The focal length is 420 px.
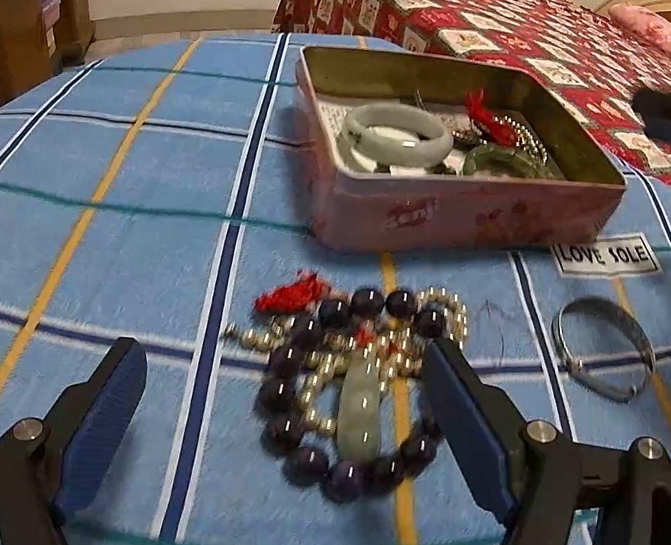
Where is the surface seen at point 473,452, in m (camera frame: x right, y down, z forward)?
(0.031, 0.039, 0.083)

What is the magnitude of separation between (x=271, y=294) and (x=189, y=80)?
0.208 meters

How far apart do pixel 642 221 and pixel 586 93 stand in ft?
1.012

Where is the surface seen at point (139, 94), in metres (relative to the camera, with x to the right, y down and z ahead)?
(-0.140, -0.128, 0.262)

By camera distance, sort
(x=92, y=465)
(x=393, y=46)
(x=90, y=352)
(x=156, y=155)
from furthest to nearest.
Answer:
(x=393, y=46)
(x=156, y=155)
(x=90, y=352)
(x=92, y=465)

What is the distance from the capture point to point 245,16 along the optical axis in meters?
1.870

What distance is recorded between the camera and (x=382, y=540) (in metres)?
0.123

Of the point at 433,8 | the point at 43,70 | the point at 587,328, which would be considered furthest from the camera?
the point at 43,70

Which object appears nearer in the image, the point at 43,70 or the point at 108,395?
the point at 108,395

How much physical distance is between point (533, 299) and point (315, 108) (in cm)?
15.5

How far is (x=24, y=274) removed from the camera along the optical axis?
15.7cm

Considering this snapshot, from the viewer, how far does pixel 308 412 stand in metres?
0.149

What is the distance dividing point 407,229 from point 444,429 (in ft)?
0.399

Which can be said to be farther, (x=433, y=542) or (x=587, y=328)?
(x=587, y=328)

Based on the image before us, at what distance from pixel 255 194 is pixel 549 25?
99.0cm

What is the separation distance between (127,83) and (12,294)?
19.9 centimetres

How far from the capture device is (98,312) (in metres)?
0.158

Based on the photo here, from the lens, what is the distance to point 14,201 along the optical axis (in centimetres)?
18.0

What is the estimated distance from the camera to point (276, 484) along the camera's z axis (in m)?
0.132

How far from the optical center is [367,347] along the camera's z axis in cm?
16.3

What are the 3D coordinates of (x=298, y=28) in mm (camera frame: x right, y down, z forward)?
(-104, -786, 1200)

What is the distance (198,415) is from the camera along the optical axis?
142 mm

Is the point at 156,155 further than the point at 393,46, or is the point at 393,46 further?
the point at 393,46
